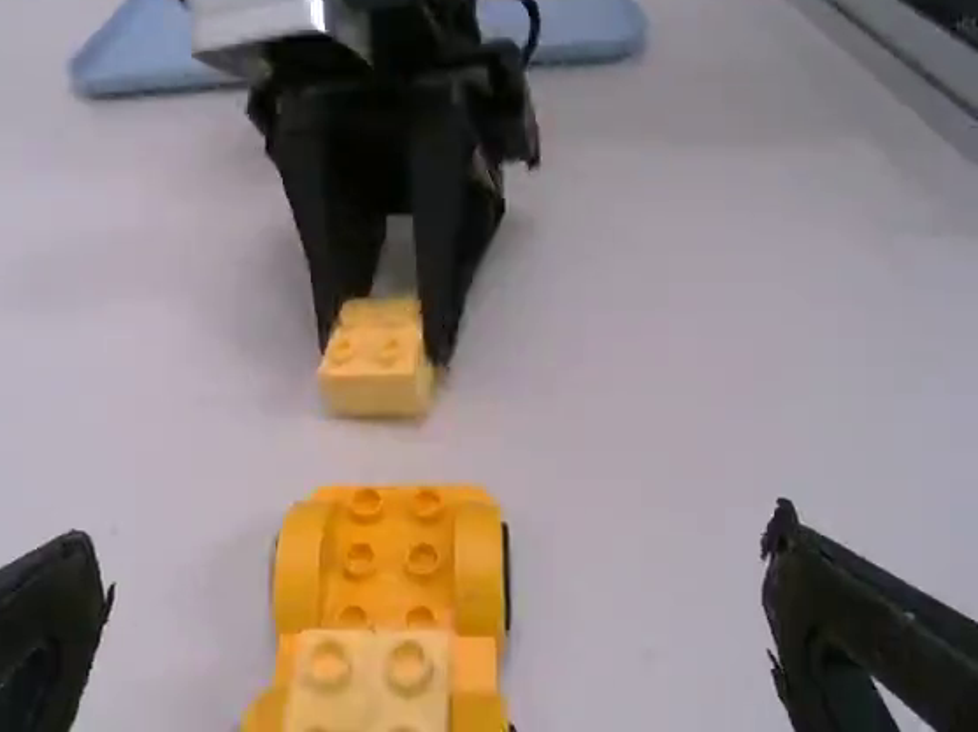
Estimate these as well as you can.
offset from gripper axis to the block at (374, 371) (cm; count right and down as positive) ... (-1.9, 4.0)
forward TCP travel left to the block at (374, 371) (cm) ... 12.0
